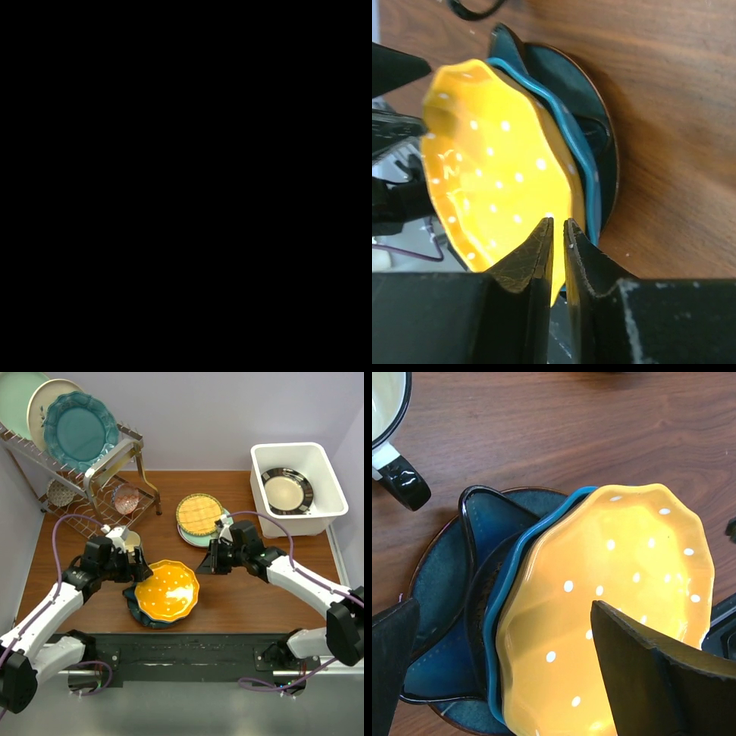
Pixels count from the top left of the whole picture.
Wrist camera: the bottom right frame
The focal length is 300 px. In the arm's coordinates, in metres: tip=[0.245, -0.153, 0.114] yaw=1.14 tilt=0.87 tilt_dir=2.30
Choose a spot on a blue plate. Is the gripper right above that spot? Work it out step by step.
Blue plate: pixel (501, 599)
Where the gripper would land: (490, 597)
Offset right in the image ~ 0.003 m
Offset up in the image ~ 0.000 m
Image right, in the arm's axes = (cos(yaw), sin(yaw)) = (cos(1.14), sin(1.14)) = (0.418, 0.909)
Image up, in the arm's axes = (-sin(yaw), cos(yaw)) = (-0.909, 0.418)
Move = offset right * image right + offset up * image up = 0.003 * (0.418, 0.909) + 0.000 * (-0.909, 0.418) = (0.001, 0.003) m
Target = tip + move = (0.245, -0.153) + (0.001, 0.003) = (0.246, -0.150) m
Distance to move = sqrt(0.001**2 + 0.003**2) = 0.003 m
Lined up (within 0.02 m)? 0.003 < 0.02, so yes
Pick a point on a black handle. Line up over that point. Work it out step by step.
Black handle: pixel (405, 482)
Where the gripper would land: (490, 597)
Offset right in the image ~ -0.043 m
Offset up in the image ~ 0.063 m
Image right, in the arm's axes = (cos(yaw), sin(yaw)) = (cos(1.14), sin(1.14)) = (0.418, 0.909)
Image up, in the arm's axes = (-sin(yaw), cos(yaw)) = (-0.909, 0.418)
Move = offset right * image right + offset up * image up = -0.043 * (0.418, 0.909) + 0.063 * (-0.909, 0.418) = (-0.075, -0.013) m
Target = tip + move = (0.245, -0.153) + (-0.075, -0.013) = (0.170, -0.166) m
Distance to move = sqrt((-0.075)**2 + (-0.013)**2) = 0.076 m
Lined up to begin with (within 0.02 m)? 0.076 >= 0.02, so no
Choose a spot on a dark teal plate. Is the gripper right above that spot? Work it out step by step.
Dark teal plate: pixel (436, 592)
Where the gripper would land: (490, 597)
Offset right in the image ~ -0.019 m
Offset up in the image ~ -0.006 m
Image right, in the arm's axes = (cos(yaw), sin(yaw)) = (cos(1.14), sin(1.14)) = (0.418, 0.909)
Image up, in the arm's axes = (-sin(yaw), cos(yaw)) = (-0.909, 0.418)
Move = offset right * image right + offset up * image up = -0.019 * (0.418, 0.909) + (-0.006) * (-0.909, 0.418) = (-0.002, -0.020) m
Target = tip + move = (0.245, -0.153) + (-0.002, -0.020) = (0.243, -0.173) m
Distance to move = sqrt((-0.002)**2 + (-0.020)**2) = 0.02010 m
Lined up (within 0.02 m)? 0.02010 >= 0.02, so no
